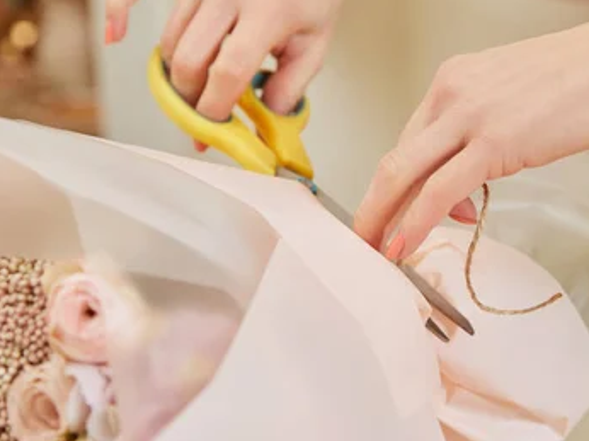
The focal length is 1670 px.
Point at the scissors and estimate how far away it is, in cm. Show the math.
Pixel: (274, 157)
Edge pixels: (152, 55), (472, 327)
Size in the image = √((472 − 152)² + (327 − 55)²) = 420 px
True size ≈ 20.2 cm
Depth = focal length × true size / size in the image = 1670 × 20.2 / 420 = 80.3 cm
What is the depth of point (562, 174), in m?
0.779
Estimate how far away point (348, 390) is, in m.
0.625
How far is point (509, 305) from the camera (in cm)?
70.9
